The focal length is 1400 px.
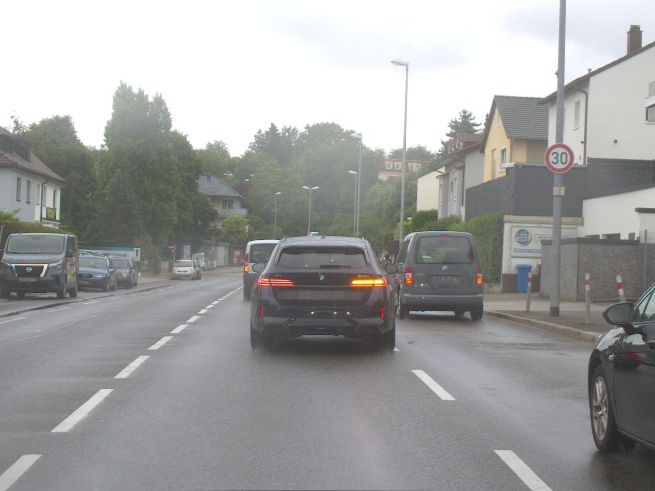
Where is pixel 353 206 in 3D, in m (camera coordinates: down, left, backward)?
(-0.48, -0.32, -17.19)

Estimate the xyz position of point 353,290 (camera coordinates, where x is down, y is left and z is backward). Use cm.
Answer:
(55, -31, -1717)

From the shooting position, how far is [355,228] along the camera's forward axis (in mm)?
17300

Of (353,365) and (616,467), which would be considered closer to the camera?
(616,467)

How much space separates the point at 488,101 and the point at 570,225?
25.9 m

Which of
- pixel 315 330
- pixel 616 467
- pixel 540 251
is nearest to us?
pixel 616 467

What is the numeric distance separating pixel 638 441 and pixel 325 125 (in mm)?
8873

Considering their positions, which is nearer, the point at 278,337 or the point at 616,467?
the point at 616,467

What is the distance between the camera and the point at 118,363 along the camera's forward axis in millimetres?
16102

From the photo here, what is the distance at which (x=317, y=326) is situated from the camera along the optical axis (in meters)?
17.2

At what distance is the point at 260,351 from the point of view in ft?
56.7

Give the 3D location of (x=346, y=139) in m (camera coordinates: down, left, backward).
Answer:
(-1.29, -0.23, -17.16)

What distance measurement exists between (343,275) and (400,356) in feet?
4.03

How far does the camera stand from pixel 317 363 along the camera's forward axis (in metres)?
17.2

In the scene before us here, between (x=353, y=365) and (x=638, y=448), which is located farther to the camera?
(x=353, y=365)

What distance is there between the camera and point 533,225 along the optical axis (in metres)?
53.5

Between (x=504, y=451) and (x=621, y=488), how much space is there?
1.34m

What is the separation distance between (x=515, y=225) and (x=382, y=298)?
37356 millimetres

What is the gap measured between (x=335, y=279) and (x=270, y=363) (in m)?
1.29

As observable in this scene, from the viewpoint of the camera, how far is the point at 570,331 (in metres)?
24.2

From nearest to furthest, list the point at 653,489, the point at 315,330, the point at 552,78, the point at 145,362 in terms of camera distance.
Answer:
the point at 653,489 → the point at 145,362 → the point at 315,330 → the point at 552,78

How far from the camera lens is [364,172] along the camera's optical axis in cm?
1728

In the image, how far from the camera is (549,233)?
53.6m
